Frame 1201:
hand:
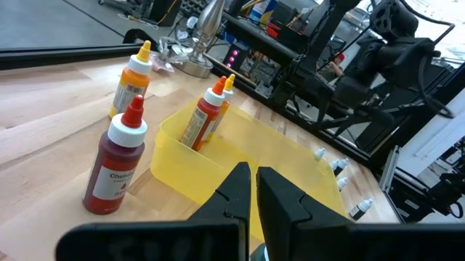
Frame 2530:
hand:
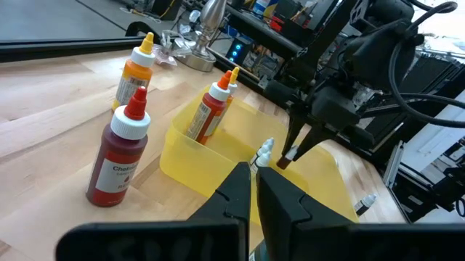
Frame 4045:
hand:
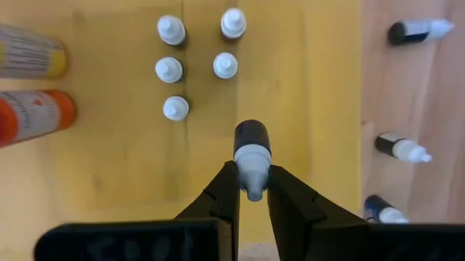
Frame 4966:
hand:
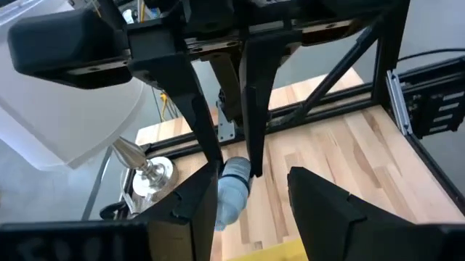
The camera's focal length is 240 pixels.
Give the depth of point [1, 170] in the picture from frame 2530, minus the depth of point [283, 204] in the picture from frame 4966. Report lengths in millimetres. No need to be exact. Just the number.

-316

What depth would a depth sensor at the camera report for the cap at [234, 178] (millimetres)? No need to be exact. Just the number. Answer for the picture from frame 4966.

119

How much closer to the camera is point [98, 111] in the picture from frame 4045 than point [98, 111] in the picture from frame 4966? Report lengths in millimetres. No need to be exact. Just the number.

202

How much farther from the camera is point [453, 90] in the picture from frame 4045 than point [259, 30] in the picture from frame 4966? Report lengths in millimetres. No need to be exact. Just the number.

89

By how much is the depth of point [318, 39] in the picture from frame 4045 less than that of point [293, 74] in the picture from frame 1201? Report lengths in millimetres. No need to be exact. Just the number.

496

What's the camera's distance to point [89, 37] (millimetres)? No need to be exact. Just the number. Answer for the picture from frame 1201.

2644

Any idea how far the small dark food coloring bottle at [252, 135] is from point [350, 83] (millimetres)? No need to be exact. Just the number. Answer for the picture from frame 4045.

143

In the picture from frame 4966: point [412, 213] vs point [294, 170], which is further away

point [412, 213]

